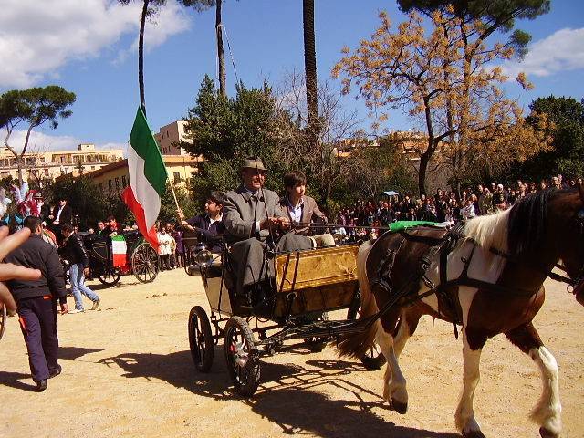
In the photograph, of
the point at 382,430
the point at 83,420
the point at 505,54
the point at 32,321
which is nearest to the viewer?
the point at 382,430

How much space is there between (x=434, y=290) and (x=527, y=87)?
20.4m

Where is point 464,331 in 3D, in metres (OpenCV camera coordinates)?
(1.21, 0.79, 3.81)

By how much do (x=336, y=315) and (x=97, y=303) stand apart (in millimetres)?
5392

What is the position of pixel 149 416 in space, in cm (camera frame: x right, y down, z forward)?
(-129, 178, 490)

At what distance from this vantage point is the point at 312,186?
22031 mm

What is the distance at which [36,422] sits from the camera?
16.5ft

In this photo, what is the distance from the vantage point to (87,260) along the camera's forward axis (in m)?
11.7

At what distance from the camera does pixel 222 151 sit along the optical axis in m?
24.9

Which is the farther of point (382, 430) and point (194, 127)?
point (194, 127)

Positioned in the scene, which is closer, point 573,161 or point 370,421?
point 370,421

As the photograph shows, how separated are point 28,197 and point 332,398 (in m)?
11.4

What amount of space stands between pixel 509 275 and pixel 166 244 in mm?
15744

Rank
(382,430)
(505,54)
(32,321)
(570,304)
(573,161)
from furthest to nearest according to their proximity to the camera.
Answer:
(573,161) → (505,54) → (570,304) → (32,321) → (382,430)

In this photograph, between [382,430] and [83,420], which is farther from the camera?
[83,420]

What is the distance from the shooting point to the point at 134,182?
6.53m

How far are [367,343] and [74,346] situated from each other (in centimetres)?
502

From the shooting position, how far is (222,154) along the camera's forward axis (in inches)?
985

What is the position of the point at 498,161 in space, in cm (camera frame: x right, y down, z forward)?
(885, -244, 2331)

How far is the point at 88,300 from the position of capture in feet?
42.9

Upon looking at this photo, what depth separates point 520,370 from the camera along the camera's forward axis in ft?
17.3

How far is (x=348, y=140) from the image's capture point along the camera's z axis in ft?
72.7

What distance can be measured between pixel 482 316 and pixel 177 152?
252ft
